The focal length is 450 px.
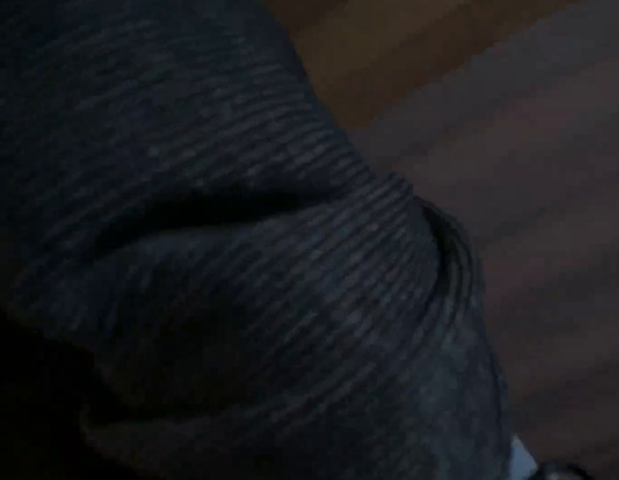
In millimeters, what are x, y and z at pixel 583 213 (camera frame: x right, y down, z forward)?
(512, -54, 754)

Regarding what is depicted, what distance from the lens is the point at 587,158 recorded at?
74.5 cm

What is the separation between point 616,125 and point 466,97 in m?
0.288

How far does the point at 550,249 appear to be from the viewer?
78.2 cm

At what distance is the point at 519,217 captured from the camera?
0.799 m

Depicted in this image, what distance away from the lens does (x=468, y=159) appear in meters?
0.824

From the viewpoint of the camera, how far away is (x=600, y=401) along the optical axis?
2.550 feet

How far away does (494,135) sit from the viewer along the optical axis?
2.631 ft

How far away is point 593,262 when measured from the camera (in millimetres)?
754

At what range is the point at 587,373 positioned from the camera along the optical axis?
2.556 feet

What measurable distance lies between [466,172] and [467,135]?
7.1cm

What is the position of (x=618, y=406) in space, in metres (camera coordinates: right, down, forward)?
(0.623, 0.341, 0.766)

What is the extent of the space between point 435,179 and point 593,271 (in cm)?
35.7

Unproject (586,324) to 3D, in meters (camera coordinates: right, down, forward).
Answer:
(0.535, 0.163, 0.771)

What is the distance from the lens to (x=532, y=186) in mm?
786
